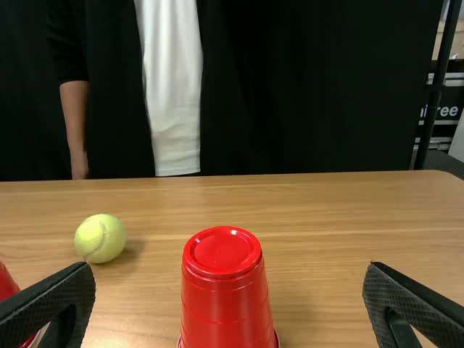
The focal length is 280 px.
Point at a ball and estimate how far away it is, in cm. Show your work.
Position in the image: (100, 238)
Endpoints: (75, 238), (126, 238)
Apparent size = 126 − 75 = 51 px
Real size ≈ 6.4 cm
Depth = focal length × real size / apparent size = 280 × 6.4 / 51 = 35.1 cm
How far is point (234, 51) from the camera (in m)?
0.617
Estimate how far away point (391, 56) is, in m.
0.745
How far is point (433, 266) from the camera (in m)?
0.347
